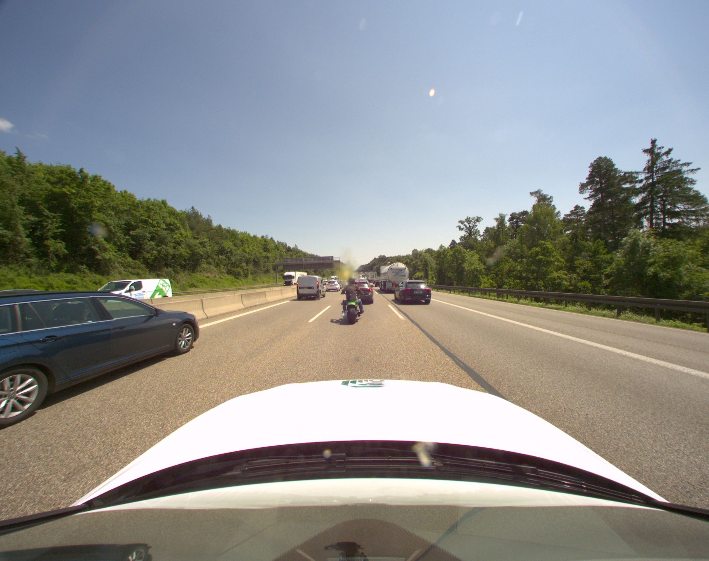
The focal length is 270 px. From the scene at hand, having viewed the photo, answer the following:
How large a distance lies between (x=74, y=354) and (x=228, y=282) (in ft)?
219

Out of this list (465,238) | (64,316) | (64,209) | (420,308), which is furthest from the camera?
(465,238)

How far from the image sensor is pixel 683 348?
545cm

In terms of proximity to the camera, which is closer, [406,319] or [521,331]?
[521,331]

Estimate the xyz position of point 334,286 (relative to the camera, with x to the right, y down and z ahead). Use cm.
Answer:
(-330, 101, 3525)

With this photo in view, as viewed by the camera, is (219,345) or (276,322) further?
(276,322)

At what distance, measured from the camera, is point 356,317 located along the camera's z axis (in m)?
9.48

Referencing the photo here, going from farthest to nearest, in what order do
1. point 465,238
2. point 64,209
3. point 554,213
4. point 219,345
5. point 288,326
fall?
point 465,238
point 554,213
point 64,209
point 288,326
point 219,345

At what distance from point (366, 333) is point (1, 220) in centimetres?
4217

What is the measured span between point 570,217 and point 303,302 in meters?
66.8

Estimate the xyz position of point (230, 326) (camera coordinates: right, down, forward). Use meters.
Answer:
(-4.48, 1.62, 9.19)

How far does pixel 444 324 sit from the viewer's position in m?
8.78

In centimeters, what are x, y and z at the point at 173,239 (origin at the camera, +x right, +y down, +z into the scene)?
(-3551, -746, 5059)

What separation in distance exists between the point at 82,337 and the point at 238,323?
620 cm

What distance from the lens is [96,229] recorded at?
3746cm

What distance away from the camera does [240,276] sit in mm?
75309

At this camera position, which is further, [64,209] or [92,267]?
[92,267]

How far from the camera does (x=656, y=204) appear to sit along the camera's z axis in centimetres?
3981

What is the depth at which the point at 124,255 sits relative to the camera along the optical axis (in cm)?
4152

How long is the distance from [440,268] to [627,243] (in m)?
39.2

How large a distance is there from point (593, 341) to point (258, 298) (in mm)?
15724

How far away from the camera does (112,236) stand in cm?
3757

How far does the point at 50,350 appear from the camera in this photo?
10.7ft
